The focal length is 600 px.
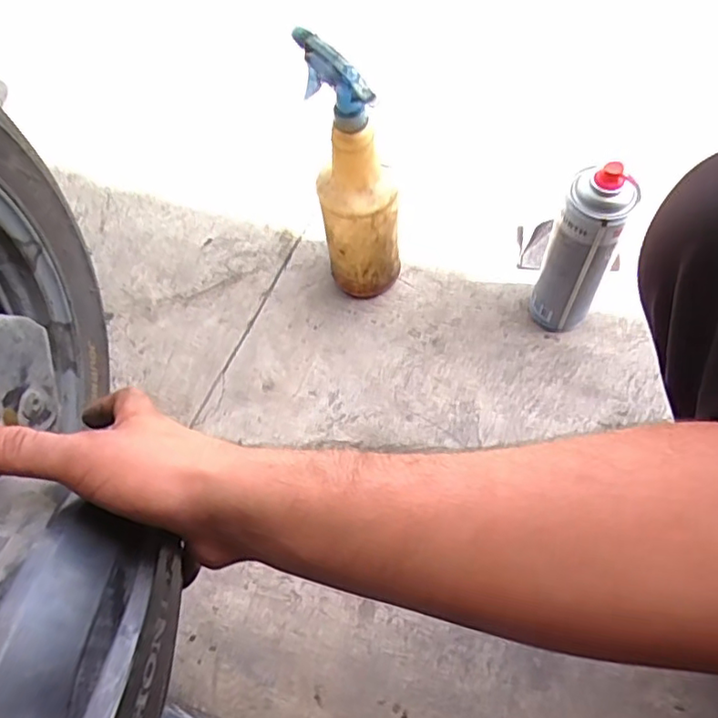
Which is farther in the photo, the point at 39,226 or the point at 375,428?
the point at 375,428

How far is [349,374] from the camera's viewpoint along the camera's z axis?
2.218 feet

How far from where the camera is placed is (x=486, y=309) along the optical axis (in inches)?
27.74

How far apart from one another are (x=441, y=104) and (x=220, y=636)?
21.32 inches

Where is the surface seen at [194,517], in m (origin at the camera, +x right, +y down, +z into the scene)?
(-0.074, 0.072, 0.272)

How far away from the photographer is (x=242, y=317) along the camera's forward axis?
0.714 metres

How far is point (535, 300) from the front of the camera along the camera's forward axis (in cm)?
67.5

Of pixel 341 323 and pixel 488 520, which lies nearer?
pixel 488 520

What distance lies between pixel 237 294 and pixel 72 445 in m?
0.475

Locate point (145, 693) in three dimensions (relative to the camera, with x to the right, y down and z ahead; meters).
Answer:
(-0.105, 0.165, 0.297)

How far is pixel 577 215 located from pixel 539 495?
0.350m

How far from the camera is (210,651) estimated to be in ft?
1.823

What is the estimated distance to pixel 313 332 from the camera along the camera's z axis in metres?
0.704

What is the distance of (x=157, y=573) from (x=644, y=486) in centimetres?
24.6

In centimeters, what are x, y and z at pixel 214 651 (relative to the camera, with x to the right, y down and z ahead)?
(-13.3, 27.0, 55.6)

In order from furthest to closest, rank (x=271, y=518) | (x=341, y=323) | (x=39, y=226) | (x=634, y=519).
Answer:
1. (x=341, y=323)
2. (x=39, y=226)
3. (x=271, y=518)
4. (x=634, y=519)

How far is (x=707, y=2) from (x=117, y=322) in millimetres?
738

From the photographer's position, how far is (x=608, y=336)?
2.199 ft

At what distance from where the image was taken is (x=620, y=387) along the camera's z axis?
0.643 meters

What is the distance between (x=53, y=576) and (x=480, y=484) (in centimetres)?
19.1

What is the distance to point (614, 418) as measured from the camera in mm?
630

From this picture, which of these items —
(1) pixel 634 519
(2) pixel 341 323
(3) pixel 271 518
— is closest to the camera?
(1) pixel 634 519
